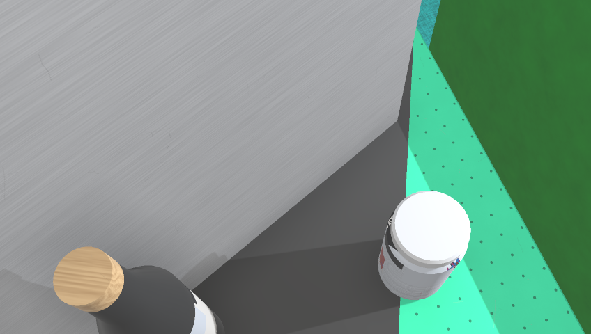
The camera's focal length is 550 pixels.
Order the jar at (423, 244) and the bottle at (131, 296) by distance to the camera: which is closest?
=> The bottle, I think.
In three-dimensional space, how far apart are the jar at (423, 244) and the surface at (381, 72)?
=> Estimated: 0.146 metres.
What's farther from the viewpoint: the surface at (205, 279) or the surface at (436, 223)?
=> It would be the surface at (205, 279).
